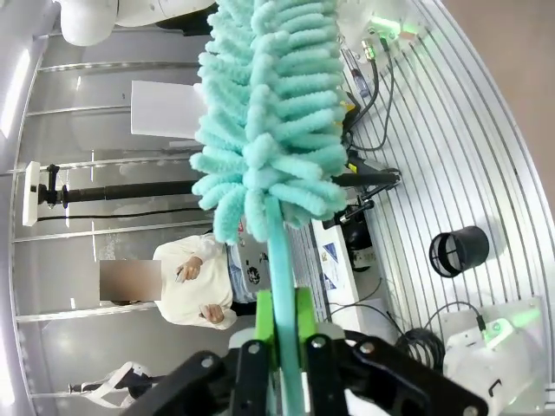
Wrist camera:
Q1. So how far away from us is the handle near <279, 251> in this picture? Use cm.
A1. Roughly 13.3 cm.

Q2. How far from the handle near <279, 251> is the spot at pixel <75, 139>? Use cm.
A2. They're about 318.8 cm apart.

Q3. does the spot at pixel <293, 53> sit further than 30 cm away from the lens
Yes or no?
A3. no

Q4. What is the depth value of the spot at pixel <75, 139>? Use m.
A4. Somewhere near 2.576 m.

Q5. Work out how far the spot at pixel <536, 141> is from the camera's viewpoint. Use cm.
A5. It's roughly 28.1 cm from the lens.

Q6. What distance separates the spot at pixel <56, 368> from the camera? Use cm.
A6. The depth is 214.1 cm.

